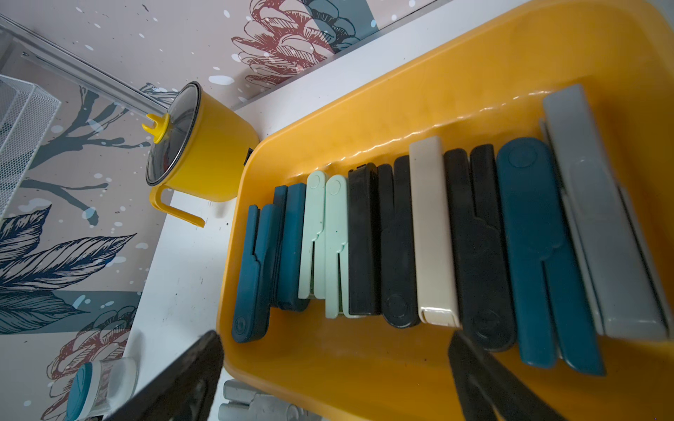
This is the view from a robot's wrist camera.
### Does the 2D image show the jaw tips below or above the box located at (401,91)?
Below

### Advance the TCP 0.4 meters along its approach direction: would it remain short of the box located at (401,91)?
No

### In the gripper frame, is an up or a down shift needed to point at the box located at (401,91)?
Up

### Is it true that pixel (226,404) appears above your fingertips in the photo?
No

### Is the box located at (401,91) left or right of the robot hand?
right

